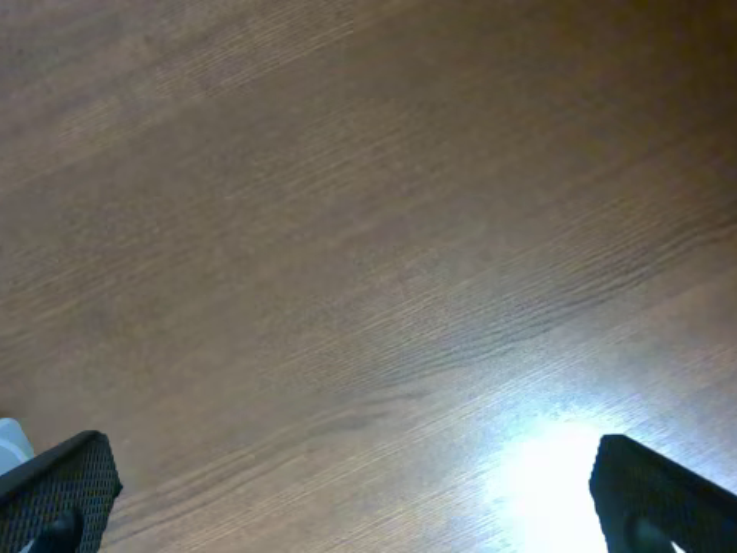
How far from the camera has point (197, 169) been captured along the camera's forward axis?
0.37m

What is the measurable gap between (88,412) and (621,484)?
0.38 meters

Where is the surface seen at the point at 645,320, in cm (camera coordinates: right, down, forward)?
(22.0, 3.5, 40.3)

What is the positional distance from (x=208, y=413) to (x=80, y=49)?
28.9 centimetres

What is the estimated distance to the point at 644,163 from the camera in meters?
0.41

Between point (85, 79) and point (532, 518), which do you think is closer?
point (85, 79)

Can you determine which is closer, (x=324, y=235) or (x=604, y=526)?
(x=604, y=526)

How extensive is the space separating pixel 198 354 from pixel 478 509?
24.5 cm

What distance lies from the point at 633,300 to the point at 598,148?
4.89 inches

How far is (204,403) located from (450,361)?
7.42 inches

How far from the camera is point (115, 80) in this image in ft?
1.20

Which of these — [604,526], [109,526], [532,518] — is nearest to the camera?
[604,526]

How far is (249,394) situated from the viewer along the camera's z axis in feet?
1.22

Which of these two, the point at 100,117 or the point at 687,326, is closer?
the point at 100,117

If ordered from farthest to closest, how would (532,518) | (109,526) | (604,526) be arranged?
(532,518) → (109,526) → (604,526)

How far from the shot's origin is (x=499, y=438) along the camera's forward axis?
1.280 feet

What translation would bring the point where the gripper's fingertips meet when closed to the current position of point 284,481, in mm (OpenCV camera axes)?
(-59, 120, 278)

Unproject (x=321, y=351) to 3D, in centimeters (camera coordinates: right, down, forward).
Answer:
(-3.6, 5.6, 37.7)

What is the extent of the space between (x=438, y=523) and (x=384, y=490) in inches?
1.93

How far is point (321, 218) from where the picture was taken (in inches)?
14.90

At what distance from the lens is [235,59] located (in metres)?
0.37

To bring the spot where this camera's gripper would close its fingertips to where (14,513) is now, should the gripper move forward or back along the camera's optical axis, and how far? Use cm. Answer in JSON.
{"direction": "back", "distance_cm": 2.9}

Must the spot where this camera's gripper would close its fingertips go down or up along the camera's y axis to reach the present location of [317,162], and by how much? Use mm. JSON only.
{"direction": "up", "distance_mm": 122}

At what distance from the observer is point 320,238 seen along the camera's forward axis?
378 millimetres

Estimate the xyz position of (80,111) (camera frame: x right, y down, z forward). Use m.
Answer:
(-0.216, -0.124, 0.361)

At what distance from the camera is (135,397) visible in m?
0.36

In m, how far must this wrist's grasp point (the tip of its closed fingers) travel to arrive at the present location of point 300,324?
0.28
